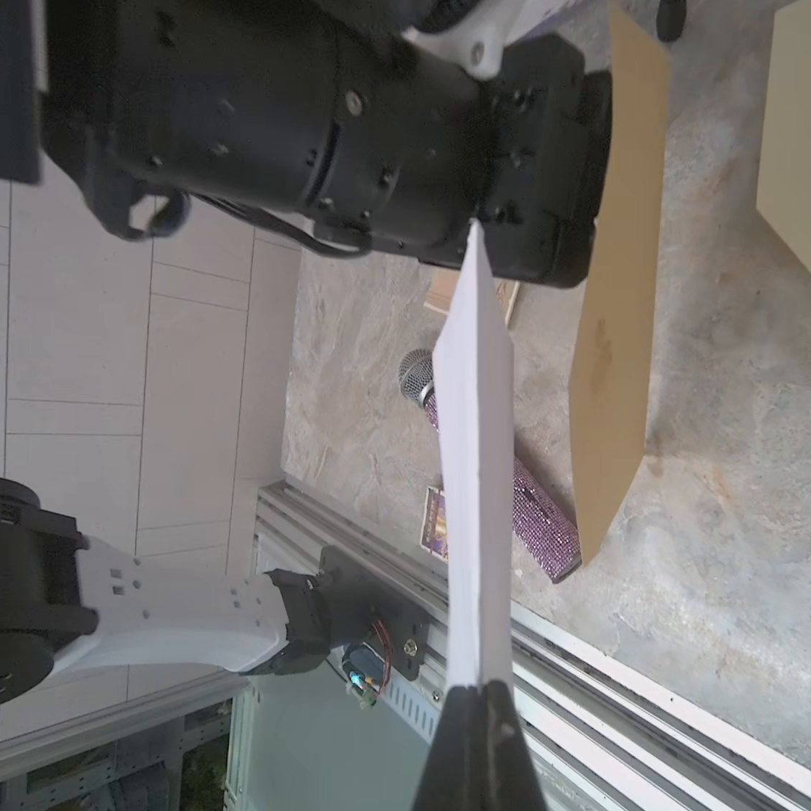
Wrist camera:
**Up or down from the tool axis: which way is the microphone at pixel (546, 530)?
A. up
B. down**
B

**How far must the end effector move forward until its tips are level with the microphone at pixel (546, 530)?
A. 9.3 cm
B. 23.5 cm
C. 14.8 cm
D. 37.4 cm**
B

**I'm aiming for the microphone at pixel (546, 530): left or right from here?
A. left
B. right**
B

